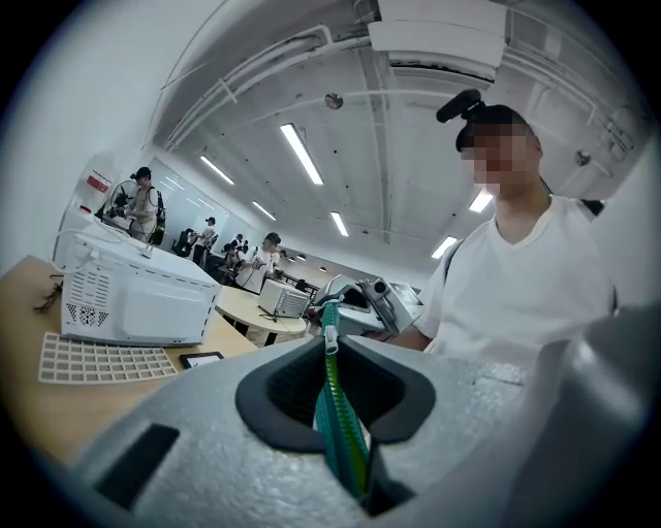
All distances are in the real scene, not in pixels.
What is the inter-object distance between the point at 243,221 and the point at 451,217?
21.274 ft

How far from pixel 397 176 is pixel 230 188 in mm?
5283

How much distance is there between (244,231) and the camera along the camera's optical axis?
5346 mm

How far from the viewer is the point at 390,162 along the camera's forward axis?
7.463ft

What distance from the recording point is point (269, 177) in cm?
440.9

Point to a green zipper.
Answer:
(333,406)

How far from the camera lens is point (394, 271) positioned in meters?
5.005

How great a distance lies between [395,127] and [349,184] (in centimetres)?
187.8

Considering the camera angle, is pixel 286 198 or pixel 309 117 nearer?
pixel 309 117

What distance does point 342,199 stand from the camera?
14.001 ft

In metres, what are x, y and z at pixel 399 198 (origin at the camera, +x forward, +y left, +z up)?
(3.226, -1.565, 1.393)

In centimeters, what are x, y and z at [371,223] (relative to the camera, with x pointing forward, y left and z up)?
(485.1, -132.8, 118.2)

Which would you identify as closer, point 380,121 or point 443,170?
point 380,121

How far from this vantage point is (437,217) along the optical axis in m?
3.238

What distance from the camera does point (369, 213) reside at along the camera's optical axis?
442.5cm

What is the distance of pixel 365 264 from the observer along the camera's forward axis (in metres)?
5.262

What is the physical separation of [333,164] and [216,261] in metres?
3.073

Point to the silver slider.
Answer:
[331,335]

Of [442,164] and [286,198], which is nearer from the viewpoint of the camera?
[442,164]
